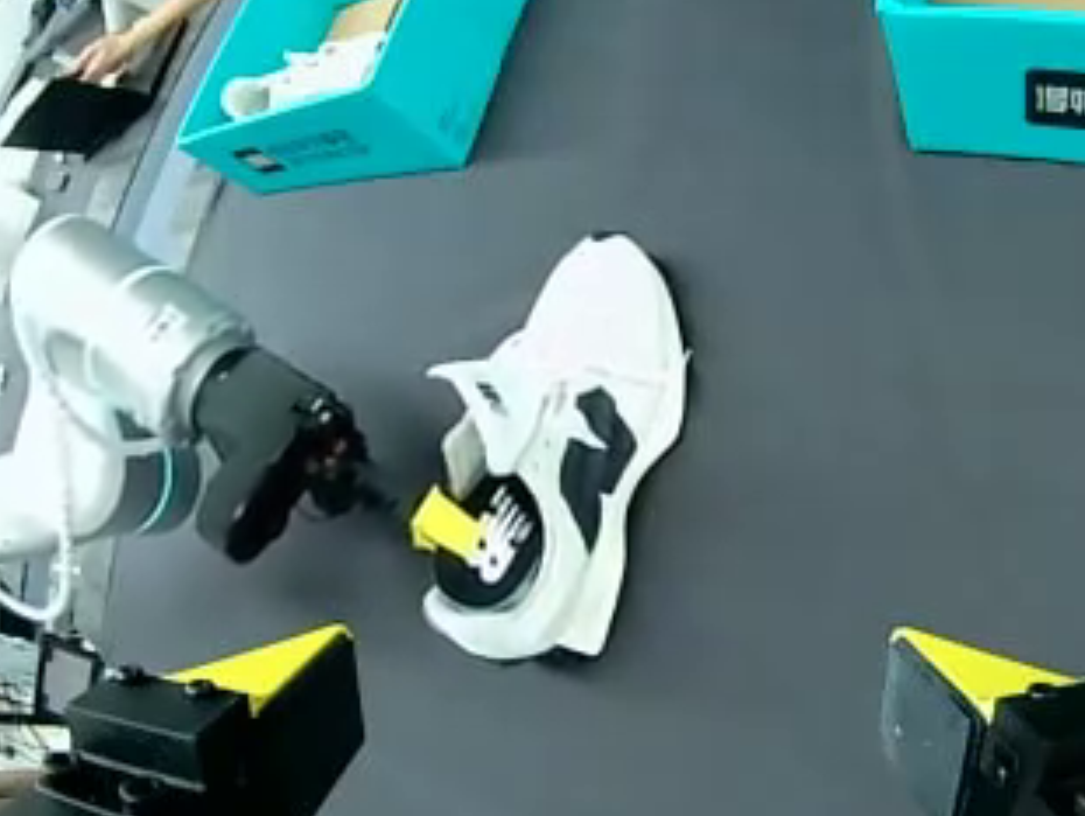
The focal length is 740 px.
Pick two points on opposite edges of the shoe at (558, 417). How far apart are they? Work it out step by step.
Actual span ≈ 26.3 cm
Edges: (551, 651), (563, 259)
Span in the image = √((563 − 551)² + (651 − 259)²) = 392 px
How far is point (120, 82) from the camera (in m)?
1.339
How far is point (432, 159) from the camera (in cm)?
65.5
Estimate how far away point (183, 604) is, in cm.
69.0
